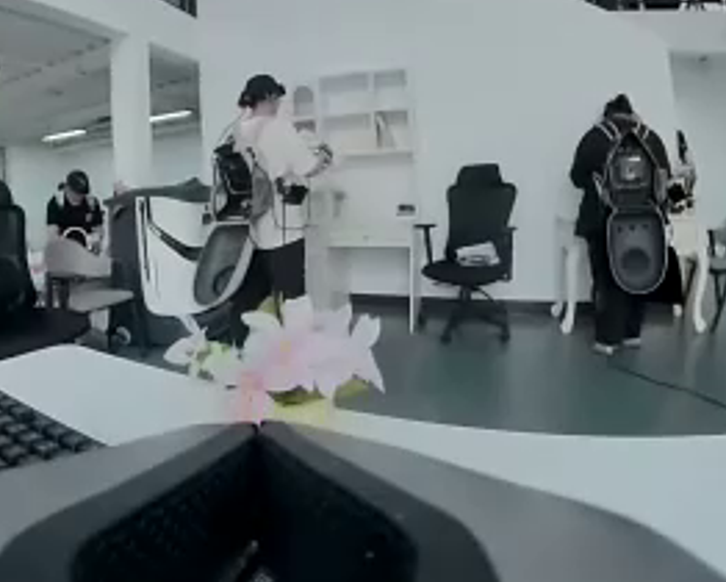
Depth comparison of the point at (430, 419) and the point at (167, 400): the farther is the point at (430, 419).
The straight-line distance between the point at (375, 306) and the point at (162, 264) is 1.6 metres.
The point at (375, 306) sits 3.2 metres from the camera.
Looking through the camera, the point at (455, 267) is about 2.8 metres away.
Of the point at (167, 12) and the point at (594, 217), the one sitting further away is the point at (167, 12).
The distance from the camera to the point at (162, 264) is 2.3 metres.
